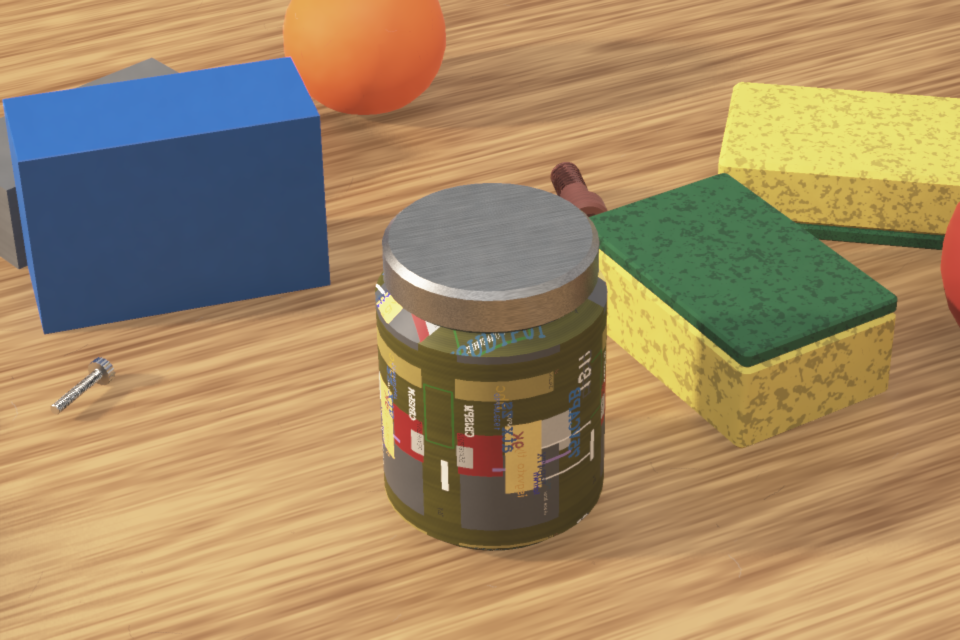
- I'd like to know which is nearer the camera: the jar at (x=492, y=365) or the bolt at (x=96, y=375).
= jar
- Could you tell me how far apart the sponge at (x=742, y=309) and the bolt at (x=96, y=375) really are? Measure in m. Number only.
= 0.225
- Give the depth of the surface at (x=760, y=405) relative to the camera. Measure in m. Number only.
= 0.737
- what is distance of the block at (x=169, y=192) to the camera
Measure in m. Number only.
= 0.791
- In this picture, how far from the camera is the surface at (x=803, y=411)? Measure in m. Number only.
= 0.750
